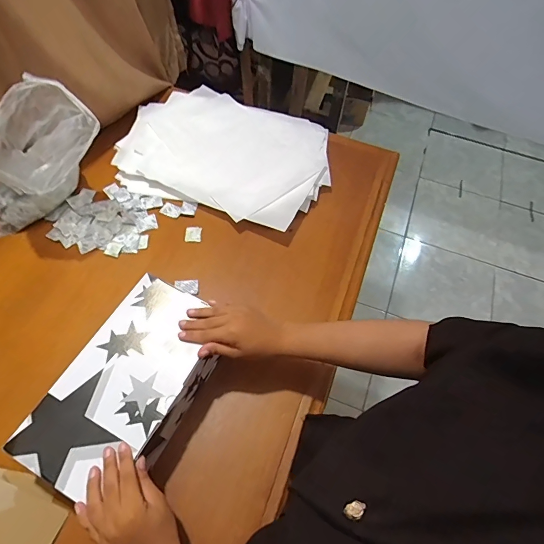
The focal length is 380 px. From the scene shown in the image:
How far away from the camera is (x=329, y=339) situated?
0.493 meters

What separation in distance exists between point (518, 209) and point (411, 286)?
0.570 meters

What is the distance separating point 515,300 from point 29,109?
5.020 feet

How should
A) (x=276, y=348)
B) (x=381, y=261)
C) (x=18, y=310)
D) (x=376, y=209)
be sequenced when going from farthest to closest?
(x=381, y=261)
(x=376, y=209)
(x=18, y=310)
(x=276, y=348)

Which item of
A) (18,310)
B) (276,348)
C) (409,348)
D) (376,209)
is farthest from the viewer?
(376,209)

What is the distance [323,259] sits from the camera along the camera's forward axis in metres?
0.733

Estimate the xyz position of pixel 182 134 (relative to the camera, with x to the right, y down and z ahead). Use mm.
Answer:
(-192, -295, 811)

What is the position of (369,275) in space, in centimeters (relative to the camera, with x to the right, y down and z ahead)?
(38.8, 1.3, 150.0)

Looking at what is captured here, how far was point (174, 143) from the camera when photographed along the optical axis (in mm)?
796

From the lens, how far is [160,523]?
1.373 ft

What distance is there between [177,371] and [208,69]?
1687 millimetres

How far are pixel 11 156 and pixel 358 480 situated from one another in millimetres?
701

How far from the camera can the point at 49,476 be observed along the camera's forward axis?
0.434 meters

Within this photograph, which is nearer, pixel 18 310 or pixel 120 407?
pixel 120 407

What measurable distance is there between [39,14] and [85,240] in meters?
0.363

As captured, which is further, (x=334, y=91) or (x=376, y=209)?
(x=334, y=91)

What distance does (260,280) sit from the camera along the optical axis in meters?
0.714

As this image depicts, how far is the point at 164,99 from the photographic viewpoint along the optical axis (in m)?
0.881

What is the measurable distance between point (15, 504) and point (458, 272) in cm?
153.4

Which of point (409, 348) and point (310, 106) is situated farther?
point (310, 106)

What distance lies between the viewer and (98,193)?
76.1 centimetres

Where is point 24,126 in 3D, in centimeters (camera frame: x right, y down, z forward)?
(-39.5, -23.1, 60.1)

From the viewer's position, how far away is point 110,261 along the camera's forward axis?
0.692 m
